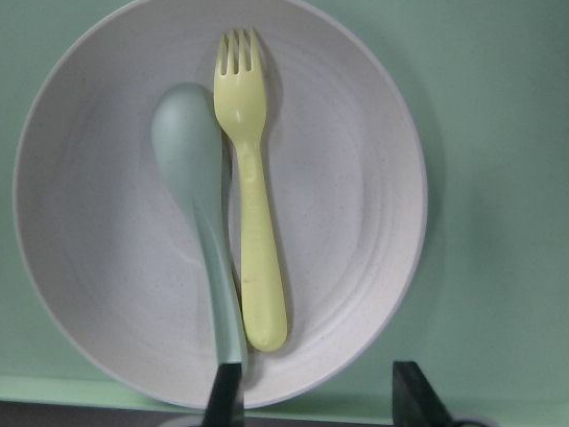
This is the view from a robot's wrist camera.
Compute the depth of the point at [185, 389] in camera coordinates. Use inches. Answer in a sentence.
The estimated depth of the point at [185, 389] from the camera is 9.3 in.
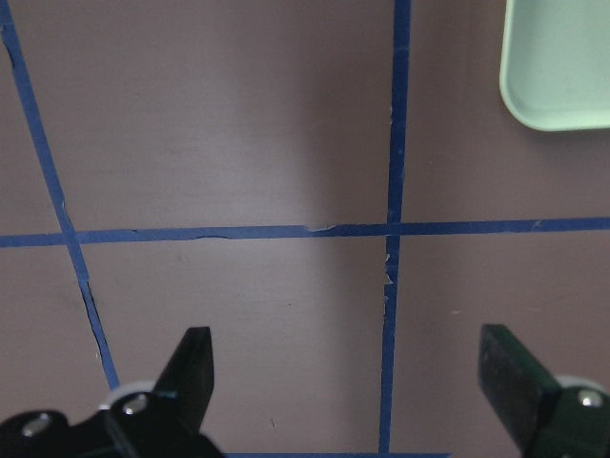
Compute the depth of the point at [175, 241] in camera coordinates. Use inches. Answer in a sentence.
The estimated depth of the point at [175, 241] from the camera is 13.0 in.
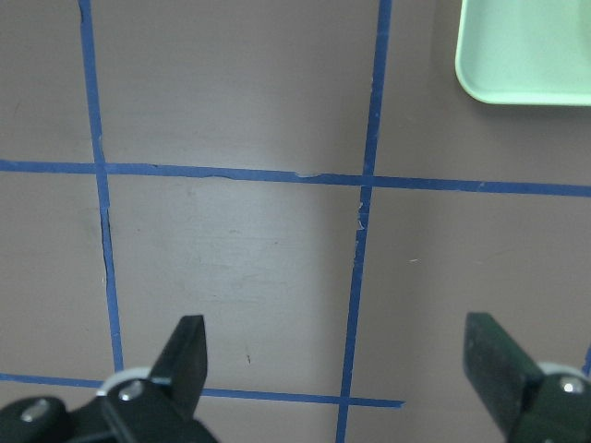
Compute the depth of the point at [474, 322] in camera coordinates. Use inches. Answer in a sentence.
The estimated depth of the point at [474, 322] from the camera is 5.4 in.
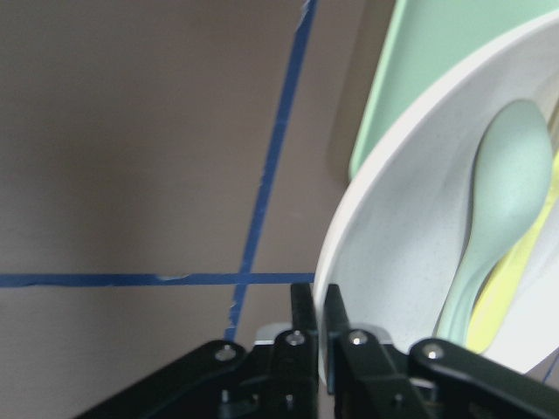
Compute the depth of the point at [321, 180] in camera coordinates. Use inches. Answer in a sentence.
The estimated depth of the point at [321, 180] from the camera is 11.7 in.
